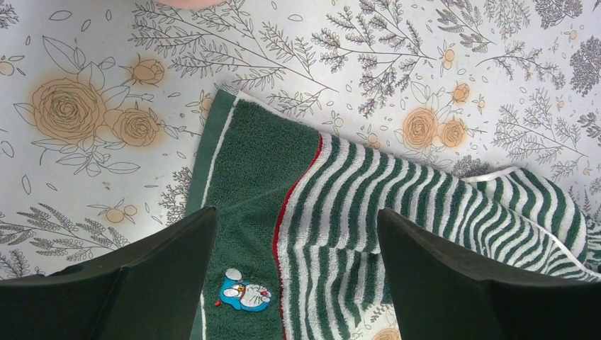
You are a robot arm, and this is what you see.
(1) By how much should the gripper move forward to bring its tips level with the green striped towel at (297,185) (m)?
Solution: 0.072 meters
